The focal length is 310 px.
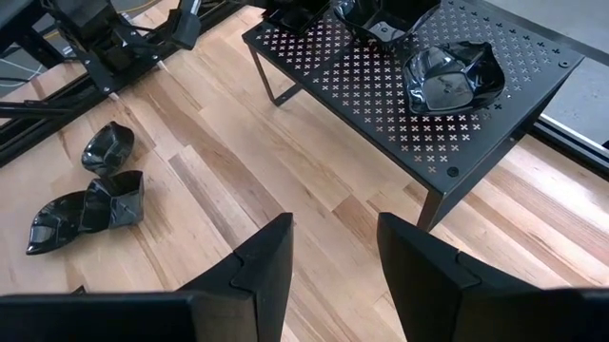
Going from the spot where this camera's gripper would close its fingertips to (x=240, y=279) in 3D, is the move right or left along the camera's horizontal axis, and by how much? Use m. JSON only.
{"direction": "left", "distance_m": 0.025}

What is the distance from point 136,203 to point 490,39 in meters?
0.503

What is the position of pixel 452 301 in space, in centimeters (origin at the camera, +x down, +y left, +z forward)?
(2.6, -2.8, 6.0)

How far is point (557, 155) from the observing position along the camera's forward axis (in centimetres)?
40.6

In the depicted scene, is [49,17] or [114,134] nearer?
[114,134]

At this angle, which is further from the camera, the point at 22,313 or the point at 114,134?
the point at 114,134

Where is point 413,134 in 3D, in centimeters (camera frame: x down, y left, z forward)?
(-3.5, -9.9, 29.8)

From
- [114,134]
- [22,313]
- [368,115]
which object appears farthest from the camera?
[114,134]

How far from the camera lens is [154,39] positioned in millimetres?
622

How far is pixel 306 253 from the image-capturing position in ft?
1.304

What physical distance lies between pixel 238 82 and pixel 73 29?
26.4 cm

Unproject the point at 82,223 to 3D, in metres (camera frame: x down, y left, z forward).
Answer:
(0.075, 0.326, 0.435)

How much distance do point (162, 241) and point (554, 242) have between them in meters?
0.502

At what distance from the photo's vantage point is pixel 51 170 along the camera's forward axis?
527 millimetres

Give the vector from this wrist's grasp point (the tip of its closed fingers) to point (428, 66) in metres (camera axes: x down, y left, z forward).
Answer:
(-0.118, -0.102, 0.183)

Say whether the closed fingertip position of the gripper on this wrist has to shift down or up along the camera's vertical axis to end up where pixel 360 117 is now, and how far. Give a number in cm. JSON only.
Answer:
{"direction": "up", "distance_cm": 7.4}

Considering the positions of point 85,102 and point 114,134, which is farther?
point 85,102

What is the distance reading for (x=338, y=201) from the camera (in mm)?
422

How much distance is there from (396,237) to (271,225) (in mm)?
36

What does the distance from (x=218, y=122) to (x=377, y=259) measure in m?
0.337

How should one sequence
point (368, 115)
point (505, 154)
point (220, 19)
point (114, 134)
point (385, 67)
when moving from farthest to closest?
point (220, 19) → point (114, 134) → point (505, 154) → point (385, 67) → point (368, 115)

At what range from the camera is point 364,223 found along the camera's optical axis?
40.4 centimetres

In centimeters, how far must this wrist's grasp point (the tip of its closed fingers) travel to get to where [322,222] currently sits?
30.8

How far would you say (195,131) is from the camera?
51.9cm

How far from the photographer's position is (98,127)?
1.828 feet

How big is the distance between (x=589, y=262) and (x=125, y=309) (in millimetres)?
463

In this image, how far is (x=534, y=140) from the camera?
16.55 inches
